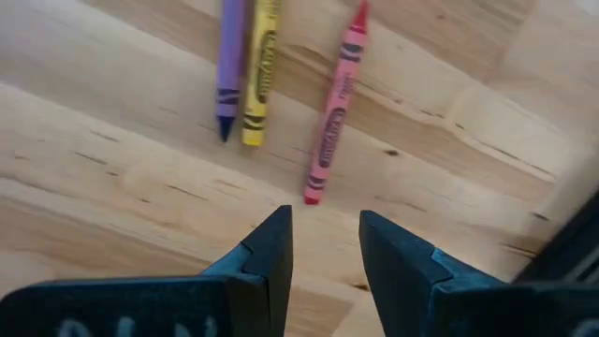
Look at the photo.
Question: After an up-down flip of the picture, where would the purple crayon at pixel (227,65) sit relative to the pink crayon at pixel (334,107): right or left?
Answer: left

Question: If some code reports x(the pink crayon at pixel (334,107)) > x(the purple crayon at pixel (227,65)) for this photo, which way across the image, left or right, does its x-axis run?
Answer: right

